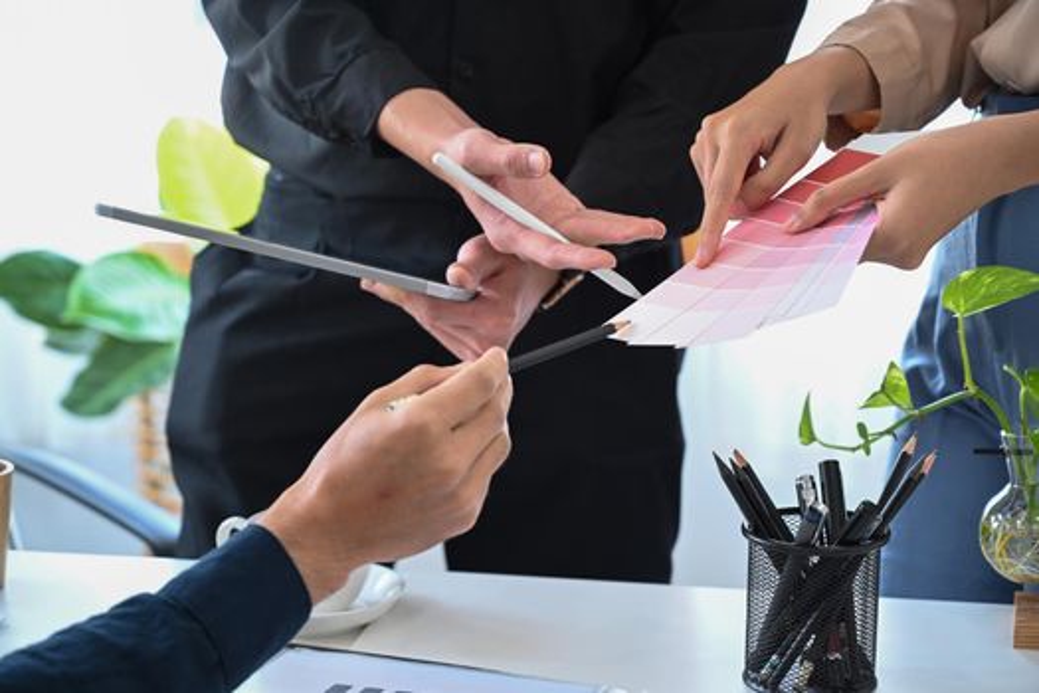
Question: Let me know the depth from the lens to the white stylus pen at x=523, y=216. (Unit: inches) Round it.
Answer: 63 inches.

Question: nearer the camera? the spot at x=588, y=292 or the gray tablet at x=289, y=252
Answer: The gray tablet at x=289, y=252.

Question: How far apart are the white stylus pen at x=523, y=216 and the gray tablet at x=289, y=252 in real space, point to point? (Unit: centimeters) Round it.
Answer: 17 centimeters.

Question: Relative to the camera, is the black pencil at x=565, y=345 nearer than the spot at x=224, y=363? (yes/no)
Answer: Yes.

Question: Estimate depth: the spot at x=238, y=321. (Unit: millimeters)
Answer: 2018 millimeters.

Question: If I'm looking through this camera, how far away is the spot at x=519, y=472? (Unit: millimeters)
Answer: 1995 millimeters.

